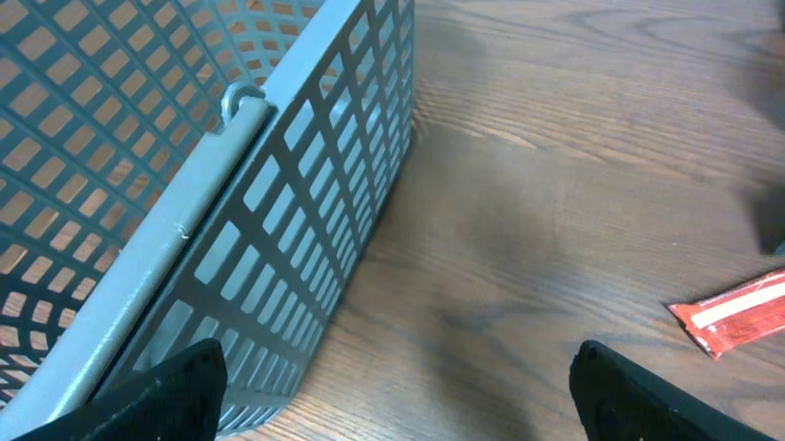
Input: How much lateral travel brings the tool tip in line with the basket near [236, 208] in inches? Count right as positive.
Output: -2.2
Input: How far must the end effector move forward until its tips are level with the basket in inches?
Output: 2.3
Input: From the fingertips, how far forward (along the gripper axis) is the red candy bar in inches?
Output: 7.9
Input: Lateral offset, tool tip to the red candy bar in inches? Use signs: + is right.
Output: 11.8
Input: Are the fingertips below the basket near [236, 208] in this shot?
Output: yes
